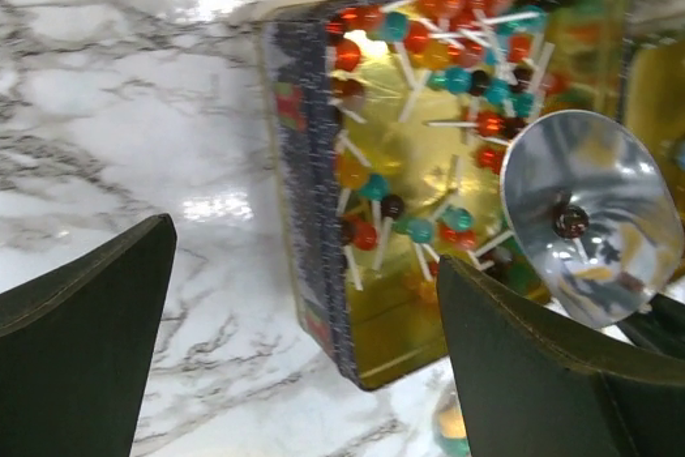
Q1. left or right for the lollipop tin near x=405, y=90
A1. Right.

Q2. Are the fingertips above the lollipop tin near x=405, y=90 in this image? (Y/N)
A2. N.

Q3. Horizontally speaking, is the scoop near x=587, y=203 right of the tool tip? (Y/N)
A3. Y

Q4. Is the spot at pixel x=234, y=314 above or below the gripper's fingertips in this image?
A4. The spot at pixel x=234, y=314 appears below the gripper's fingertips in the image.

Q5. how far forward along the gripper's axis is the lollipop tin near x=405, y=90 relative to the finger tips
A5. Around 4.9 inches forward.

